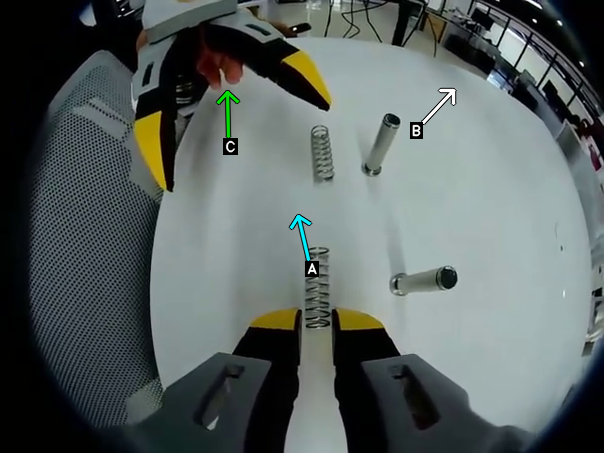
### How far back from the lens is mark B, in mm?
Its depth is about 230 mm.

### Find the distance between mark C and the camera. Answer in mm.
I'd say 211 mm.

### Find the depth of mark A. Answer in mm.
About 146 mm.

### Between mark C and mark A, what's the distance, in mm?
Around 211 mm.

